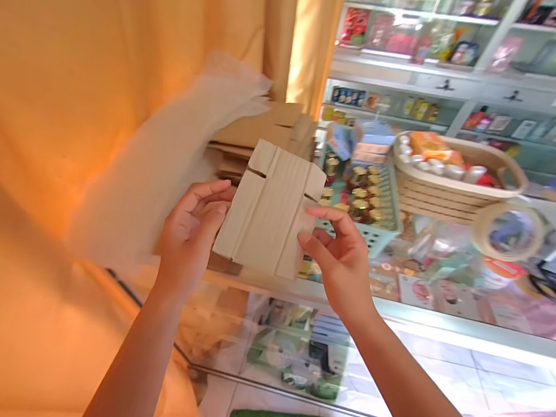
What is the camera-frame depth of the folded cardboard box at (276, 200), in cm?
27.5
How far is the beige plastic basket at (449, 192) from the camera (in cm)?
47.7
